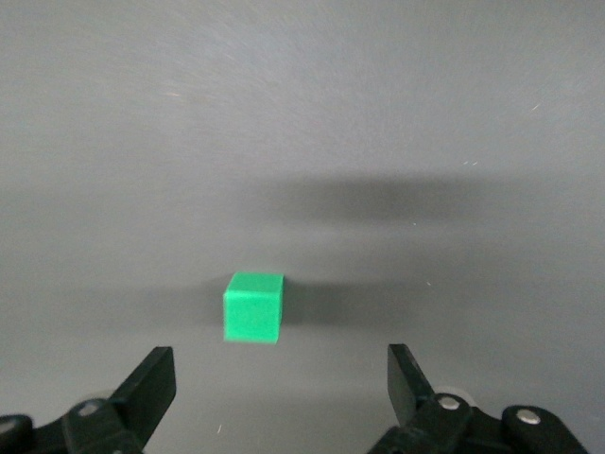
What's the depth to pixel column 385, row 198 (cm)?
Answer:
24.9
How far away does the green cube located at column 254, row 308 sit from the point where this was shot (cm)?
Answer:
23.2
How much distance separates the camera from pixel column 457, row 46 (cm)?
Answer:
22.4
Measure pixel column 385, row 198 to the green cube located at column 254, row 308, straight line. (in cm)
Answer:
11.3
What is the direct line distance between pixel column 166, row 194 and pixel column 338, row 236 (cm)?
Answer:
12.2
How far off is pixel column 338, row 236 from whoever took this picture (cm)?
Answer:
25.7
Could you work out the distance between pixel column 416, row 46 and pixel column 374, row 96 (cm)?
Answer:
3.8
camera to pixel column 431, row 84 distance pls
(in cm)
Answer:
23.0
